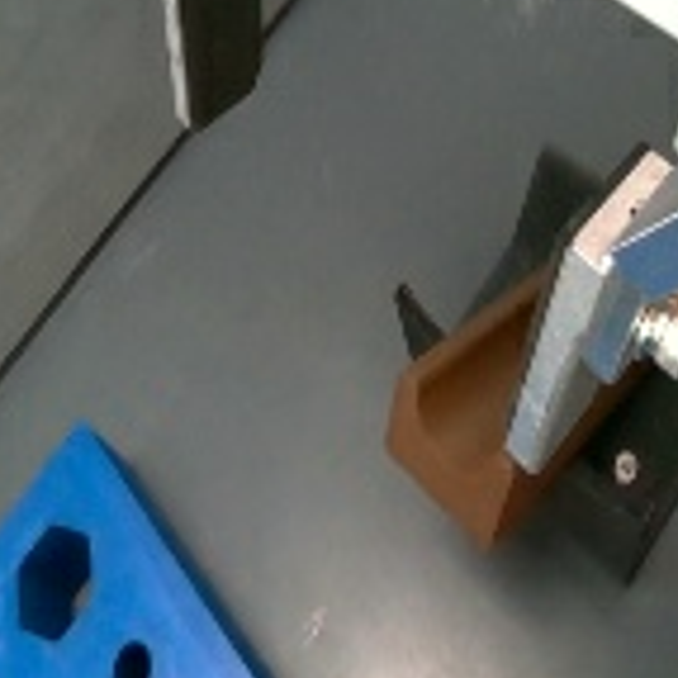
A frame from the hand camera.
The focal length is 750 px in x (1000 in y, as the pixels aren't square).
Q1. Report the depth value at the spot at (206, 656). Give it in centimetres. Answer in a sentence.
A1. The spot at (206, 656) lies at roughly 30.9 centimetres from the camera.

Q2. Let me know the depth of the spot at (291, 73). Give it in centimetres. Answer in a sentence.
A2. The z-distance from the camera to the spot at (291, 73) is 48.1 centimetres.

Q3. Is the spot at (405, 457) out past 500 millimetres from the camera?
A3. no

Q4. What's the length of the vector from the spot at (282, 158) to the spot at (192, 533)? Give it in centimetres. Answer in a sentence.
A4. The Euclidean distance from the spot at (282, 158) to the spot at (192, 533) measures 18.0 centimetres.

